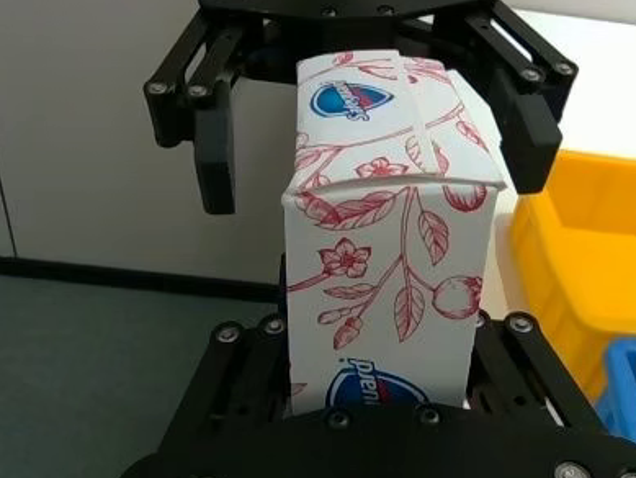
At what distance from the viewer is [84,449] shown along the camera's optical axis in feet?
3.472

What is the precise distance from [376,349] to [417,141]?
4.2 centimetres

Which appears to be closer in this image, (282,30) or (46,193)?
(282,30)

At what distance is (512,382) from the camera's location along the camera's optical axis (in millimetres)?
141

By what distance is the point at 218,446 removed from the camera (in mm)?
124

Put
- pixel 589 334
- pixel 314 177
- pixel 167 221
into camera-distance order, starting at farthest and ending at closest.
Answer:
pixel 167 221, pixel 589 334, pixel 314 177

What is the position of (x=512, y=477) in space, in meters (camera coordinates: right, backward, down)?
(0.034, -0.111, 0.041)

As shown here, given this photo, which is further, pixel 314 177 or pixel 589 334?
pixel 589 334

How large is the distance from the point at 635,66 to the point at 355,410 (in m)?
0.777

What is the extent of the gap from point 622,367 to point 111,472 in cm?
90.0

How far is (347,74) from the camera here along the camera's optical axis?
14.4 centimetres

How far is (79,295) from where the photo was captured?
1.293m

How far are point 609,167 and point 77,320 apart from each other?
1.058 meters

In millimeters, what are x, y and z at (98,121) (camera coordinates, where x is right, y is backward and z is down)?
(-360, -1066, -194)

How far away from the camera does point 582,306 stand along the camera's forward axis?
13.72 inches

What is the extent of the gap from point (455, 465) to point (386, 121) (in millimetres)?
66

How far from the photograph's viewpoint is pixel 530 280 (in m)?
0.439

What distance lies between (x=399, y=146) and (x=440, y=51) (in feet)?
0.254

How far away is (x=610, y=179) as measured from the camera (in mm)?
453

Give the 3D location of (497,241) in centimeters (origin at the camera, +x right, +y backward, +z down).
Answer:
(14.0, -49.4, 0.2)

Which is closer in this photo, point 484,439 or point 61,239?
point 484,439

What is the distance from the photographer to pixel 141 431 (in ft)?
3.551

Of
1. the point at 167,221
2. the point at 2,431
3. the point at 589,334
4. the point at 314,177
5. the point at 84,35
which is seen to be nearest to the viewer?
the point at 314,177
